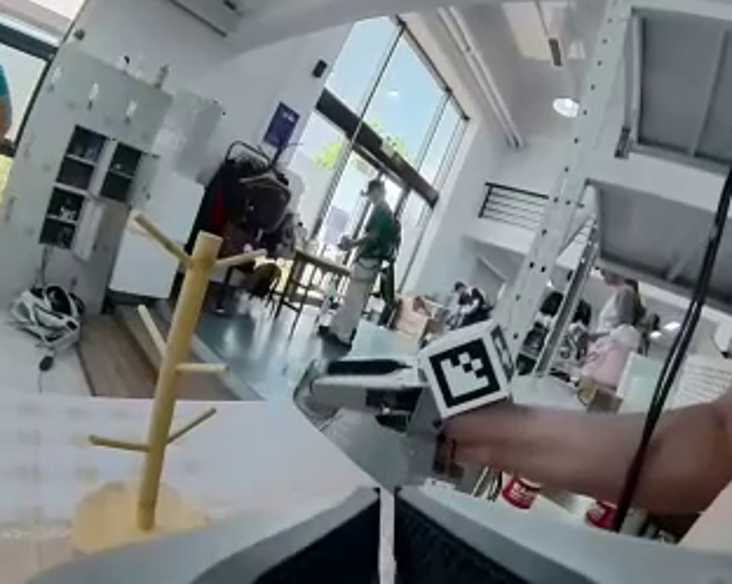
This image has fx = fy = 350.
(1) How far from the camera would you say the point at (493, 277) is, in feet? Answer in a sentence.
Solution: The point at (493, 277) sits 21.1 ft from the camera.
(2) Depth comparison between the point at (226, 451) and the point at (339, 146): which is farther? Answer in a sentence.
Solution: When the point at (226, 451) and the point at (339, 146) are compared by camera distance, the farther is the point at (339, 146).
(3) What's nearer the camera in this picture, the point at (453, 420) or the point at (529, 64)? Answer in a sentence.
Solution: Comparing the point at (453, 420) with the point at (529, 64), the nearer to the camera is the point at (453, 420).
